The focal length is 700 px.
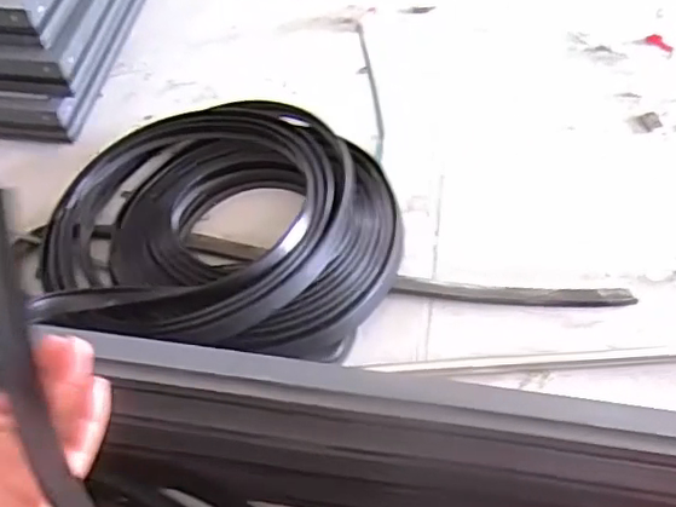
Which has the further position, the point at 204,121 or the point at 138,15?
the point at 138,15

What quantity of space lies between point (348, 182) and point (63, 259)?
1.410 ft

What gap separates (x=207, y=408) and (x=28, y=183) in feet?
2.195

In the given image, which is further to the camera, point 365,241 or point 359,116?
point 359,116

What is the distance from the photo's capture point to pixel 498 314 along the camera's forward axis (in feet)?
3.341

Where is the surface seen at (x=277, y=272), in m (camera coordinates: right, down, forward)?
(-0.082, 0.026, 0.959)

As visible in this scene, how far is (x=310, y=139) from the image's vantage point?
3.613 feet

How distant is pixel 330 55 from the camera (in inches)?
51.71

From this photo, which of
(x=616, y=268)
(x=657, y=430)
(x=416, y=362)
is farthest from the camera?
(x=616, y=268)

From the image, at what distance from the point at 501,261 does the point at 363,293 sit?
23.3 centimetres

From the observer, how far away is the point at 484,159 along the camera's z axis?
1.169 m

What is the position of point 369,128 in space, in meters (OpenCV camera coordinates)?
(0.055, -0.215, 1.206)

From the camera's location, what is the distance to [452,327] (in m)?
1.001

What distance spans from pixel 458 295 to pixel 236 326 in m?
0.335

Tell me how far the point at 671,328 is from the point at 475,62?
0.604 metres

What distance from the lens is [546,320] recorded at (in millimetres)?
1006

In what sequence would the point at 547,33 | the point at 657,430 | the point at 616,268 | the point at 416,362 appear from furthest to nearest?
the point at 547,33, the point at 616,268, the point at 416,362, the point at 657,430

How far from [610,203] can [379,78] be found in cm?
45.6

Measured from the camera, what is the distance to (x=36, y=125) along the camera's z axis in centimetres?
122.6

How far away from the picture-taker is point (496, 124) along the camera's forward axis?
121.9 centimetres

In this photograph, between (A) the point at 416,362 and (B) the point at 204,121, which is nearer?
(A) the point at 416,362

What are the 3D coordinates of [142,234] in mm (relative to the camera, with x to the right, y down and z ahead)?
(-286, -28, 1036)

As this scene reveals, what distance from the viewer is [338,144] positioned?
110.3 cm
